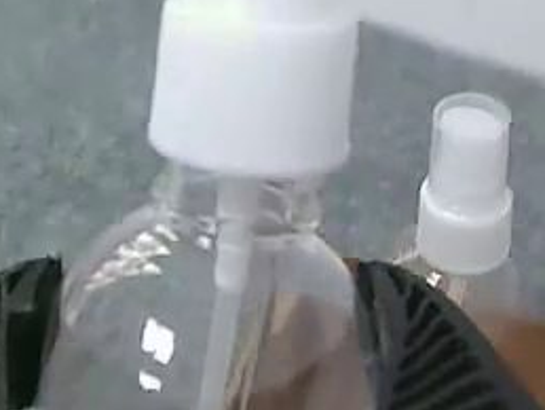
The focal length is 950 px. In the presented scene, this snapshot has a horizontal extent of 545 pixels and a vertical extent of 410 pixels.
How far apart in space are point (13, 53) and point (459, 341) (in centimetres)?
39.7

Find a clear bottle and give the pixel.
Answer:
(246, 68)

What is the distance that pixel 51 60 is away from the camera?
18.29 inches

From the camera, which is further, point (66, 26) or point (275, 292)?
point (66, 26)

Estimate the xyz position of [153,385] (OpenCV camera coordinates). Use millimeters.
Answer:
(-13, 20, 107)

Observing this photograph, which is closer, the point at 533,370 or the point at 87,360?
the point at 87,360

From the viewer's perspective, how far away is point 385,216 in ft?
1.335

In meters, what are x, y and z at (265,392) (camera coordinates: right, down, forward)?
(-0.001, 0.020, 0.107)

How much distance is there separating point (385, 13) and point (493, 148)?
0.945ft

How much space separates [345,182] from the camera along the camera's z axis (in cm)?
41.9

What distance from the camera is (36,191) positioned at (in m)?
0.401

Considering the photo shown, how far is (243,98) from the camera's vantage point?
0.101 meters

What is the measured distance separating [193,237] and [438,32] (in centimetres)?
41.1

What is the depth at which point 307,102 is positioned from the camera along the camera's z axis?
0.335 ft

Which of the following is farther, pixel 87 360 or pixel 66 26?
pixel 66 26

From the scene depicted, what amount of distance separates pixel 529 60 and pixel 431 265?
0.853 feet

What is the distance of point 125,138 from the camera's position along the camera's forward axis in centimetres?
42.8

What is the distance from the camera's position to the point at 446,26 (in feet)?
1.609
